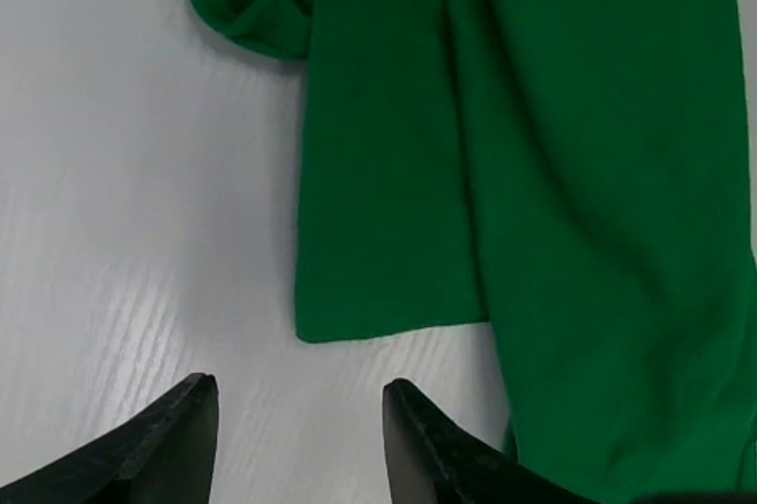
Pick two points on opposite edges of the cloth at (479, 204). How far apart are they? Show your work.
Real size ≈ 14.0 cm
Edges: (299, 220), (748, 182)
Size in pixels = sqrt((748 - 299)^2 + (220 - 182)^2) = 451 px
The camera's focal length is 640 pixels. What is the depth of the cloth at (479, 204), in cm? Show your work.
Distance from the camera = focal length * real size / size in pixels = 640 * 14.0 / 451 = 19.9 cm
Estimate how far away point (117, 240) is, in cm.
20.5
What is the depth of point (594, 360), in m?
0.212
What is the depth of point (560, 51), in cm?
18.8
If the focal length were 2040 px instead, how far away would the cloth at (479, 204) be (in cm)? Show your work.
Distance from the camera = focal length * real size / size in pixels = 2040 * 14.0 / 451 = 63.3 cm
